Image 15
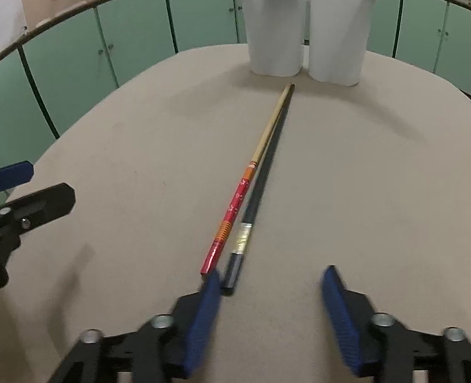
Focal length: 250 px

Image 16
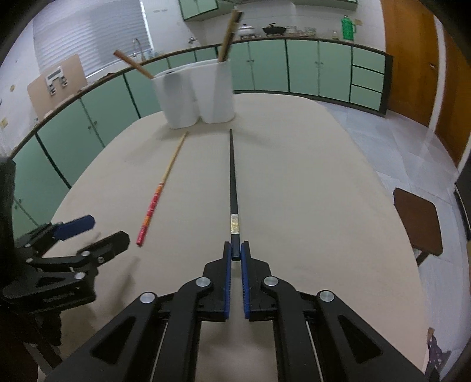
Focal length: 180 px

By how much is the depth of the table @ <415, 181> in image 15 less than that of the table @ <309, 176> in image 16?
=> 41 millimetres
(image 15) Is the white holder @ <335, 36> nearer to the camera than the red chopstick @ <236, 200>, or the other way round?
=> the red chopstick
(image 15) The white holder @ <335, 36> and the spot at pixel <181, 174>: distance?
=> 221 millimetres
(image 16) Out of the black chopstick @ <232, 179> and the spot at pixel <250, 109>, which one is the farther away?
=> the spot at pixel <250, 109>
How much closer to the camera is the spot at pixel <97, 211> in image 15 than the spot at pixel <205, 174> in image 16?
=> 45 millimetres
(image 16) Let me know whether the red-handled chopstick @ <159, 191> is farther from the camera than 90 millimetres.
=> yes
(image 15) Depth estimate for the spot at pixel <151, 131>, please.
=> 244 millimetres
